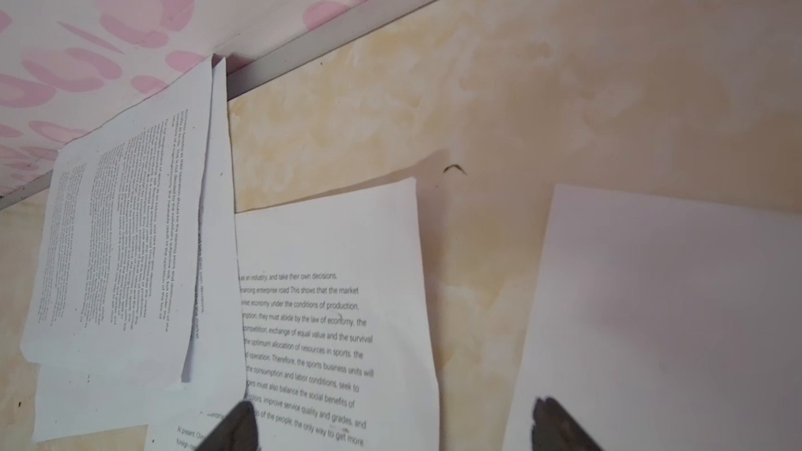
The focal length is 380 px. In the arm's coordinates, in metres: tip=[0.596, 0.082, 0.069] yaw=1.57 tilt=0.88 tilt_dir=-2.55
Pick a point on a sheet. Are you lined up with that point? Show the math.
Sheet: pixel (330, 258)
Spot straight below the gripper: (471, 381)
Error right in the picture ≈ -0.068 m
Error up in the picture ≈ 0.046 m
Picture right, in the arm's axes = (cos(yaw), sin(yaw)) = (cos(1.57), sin(1.57)) = (0.001, 1.000)
Picture up, in the arm's axes = (-sin(yaw), cos(yaw)) = (-1.000, 0.001)
Move = error right · picture right + error up · picture up = -0.068 · (0.001, 1.000) + 0.046 · (-1.000, 0.001) = (-0.046, -0.068) m
New position = tip + move = (0.596, 0.082) + (-0.046, -0.068) = (0.550, 0.014) m
Length of the move = √((-0.046)² + (-0.068)²) = 0.082 m
Lined up (within 0.02 m)? 0.082 ≥ 0.02, so no
